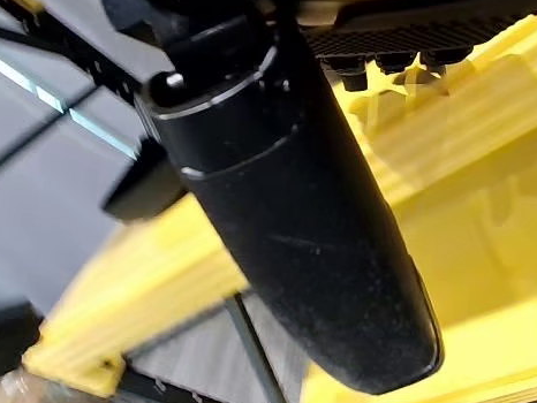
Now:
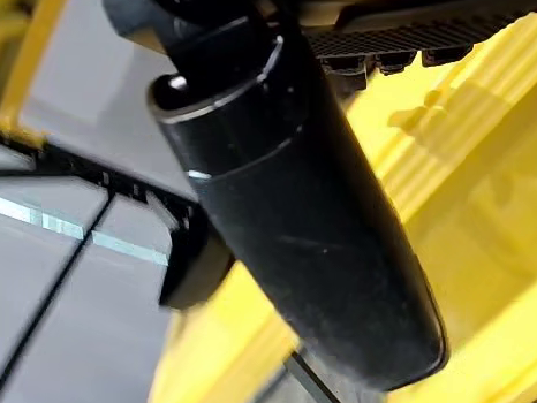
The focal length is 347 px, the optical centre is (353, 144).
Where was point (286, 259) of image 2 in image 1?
on the gripper
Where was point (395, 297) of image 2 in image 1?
on the gripper
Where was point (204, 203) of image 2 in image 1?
on the gripper
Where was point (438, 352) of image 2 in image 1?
on the gripper
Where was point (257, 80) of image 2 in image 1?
on the gripper
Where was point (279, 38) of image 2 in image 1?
on the gripper
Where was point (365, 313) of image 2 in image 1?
on the gripper
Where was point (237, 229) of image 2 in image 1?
on the gripper
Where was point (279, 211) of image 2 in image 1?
on the gripper
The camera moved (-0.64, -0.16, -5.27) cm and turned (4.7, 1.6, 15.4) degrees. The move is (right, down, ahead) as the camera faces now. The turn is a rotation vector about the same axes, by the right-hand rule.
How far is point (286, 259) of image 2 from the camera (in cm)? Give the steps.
In image 1: it moves with the camera, so can't triangulate
Depth ≈ 6.6 cm
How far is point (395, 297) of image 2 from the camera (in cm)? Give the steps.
In image 1: it moves with the camera, so can't triangulate
Depth ≈ 7.4 cm
